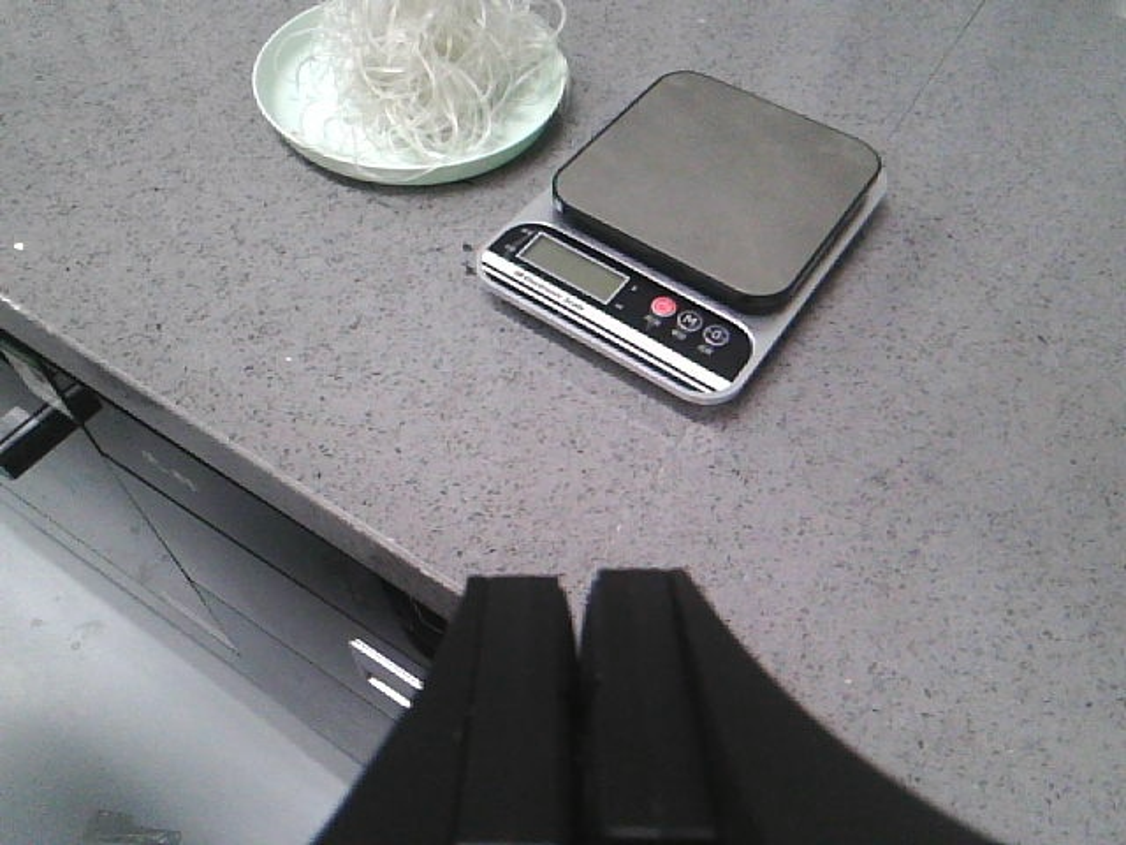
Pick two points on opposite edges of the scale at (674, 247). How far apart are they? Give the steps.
Real span: about 14.0 cm
Edges: (585, 147), (800, 307)
Span in the image = sqrt((800 - 585)^2 + (307 - 147)^2) = 268 px
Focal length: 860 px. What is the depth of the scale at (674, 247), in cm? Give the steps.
Depth = focal length * real span / span in the image = 860 * 14.0 / 268 = 44.9 cm
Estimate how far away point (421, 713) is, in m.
0.10
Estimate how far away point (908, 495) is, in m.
0.39
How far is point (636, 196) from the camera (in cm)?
44.1
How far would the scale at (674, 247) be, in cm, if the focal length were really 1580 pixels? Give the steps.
Depth = focal length * real span / span in the image = 1580 * 14.0 / 268 = 82.5 cm
